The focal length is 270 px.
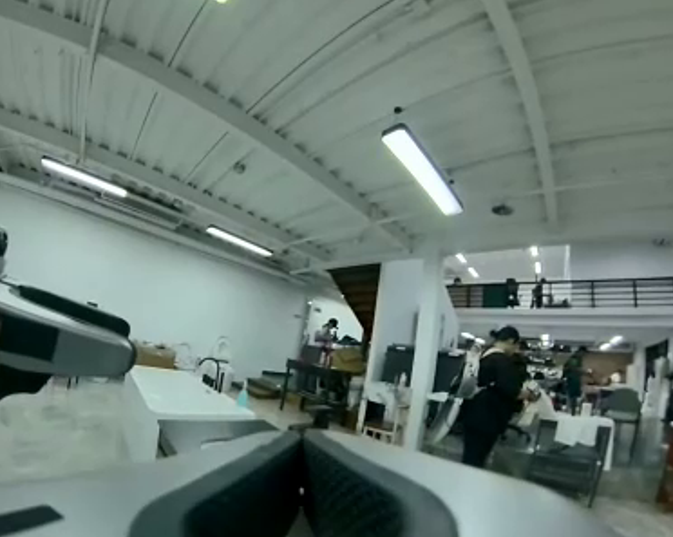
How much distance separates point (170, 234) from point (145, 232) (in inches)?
20.62

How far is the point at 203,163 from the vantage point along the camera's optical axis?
2.801 metres

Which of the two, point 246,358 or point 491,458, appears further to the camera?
point 246,358

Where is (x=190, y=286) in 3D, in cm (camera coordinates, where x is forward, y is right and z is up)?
(459.2, -267.6, -30.6)

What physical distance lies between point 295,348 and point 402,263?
2.977m

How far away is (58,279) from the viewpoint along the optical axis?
3.032 meters

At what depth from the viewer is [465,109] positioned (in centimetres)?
178.9

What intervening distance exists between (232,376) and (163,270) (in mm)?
2391

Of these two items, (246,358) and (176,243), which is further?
(246,358)

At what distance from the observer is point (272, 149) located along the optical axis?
2.265 meters

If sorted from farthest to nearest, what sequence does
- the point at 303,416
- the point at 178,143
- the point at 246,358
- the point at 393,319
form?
the point at 246,358
the point at 393,319
the point at 303,416
the point at 178,143

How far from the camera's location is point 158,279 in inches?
164.86

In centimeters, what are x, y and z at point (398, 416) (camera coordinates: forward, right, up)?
(257.0, 67.1, -151.5)

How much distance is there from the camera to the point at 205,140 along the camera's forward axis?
95.96 inches

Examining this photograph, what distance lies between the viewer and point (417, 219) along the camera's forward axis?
348.8cm

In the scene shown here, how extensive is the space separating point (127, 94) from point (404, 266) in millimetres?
4490

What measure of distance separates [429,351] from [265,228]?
9.515 ft

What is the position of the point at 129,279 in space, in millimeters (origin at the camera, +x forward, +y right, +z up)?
(3839, -3467, -127)

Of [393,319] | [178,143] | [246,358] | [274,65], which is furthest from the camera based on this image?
[246,358]

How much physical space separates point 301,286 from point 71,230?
4.457 meters

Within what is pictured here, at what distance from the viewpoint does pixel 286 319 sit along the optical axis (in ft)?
19.022

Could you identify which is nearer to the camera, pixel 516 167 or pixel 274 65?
pixel 274 65

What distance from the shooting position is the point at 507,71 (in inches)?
55.68
